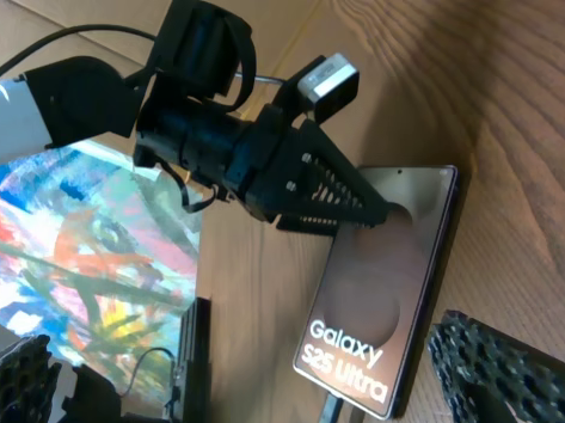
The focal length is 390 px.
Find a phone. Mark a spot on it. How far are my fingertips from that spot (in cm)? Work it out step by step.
Where the fingertips would meet: at (226, 355), depth ≈ 9.5 cm
Phone: at (362, 335), depth ≈ 25.7 cm
Forward = object depth - fingertip depth = 25.7 - 9.5 = 16.2 cm
Right of the fingertips ≈ 9.0 cm
Down from the fingertips ≈ 4.6 cm
Distance = √(forward² + right² + down²) = √(16.2² + 9.0² + 4.6²) = 19.1 cm
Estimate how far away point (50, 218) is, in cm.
98.7
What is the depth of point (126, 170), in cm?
88.4
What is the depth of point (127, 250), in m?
1.049
